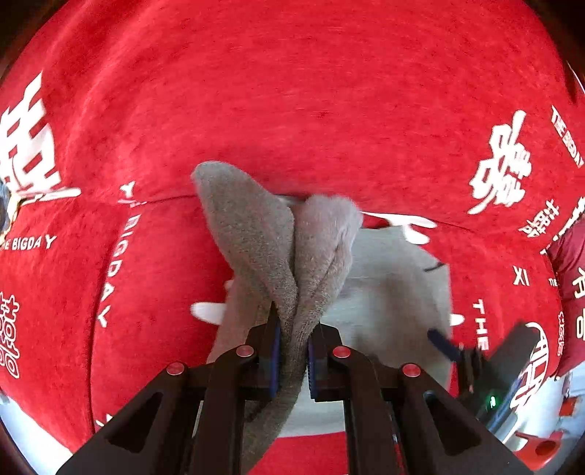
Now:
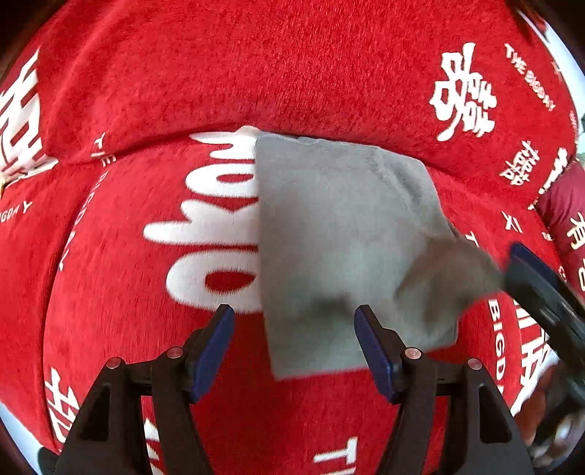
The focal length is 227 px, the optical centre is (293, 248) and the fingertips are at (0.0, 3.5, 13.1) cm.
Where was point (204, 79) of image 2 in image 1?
[248, 151]
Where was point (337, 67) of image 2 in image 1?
[394, 154]
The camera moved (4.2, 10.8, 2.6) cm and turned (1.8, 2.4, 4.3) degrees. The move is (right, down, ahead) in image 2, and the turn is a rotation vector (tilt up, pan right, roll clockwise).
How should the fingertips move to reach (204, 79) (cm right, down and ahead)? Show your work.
Same point in image 1: (248, 151)
Lens distortion: too large to triangulate
Estimated depth ≈ 19.4 cm
Right of the camera ≈ -10.5 cm
Down from the camera ≈ -19.7 cm
Offset = (right, down, depth) − fingertips = (-10.5, -19.7, 19.4) − (0.0, 3.5, 13.1) = (-10.5, -23.2, 6.3) cm
Between the fingers? no
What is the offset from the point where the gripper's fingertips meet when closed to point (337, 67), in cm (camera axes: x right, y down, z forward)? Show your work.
Same point in image 1: (394, 154)
Lens distortion: too large to triangulate
Estimated depth ≈ 20.0 cm
Right of the camera ≈ 5.2 cm
Down from the camera ≈ -21.4 cm
Offset = (right, down, depth) − fingertips = (5.2, -21.4, 20.0) − (0.0, 3.5, 13.1) = (5.2, -24.9, 6.9) cm
Between the fingers? no
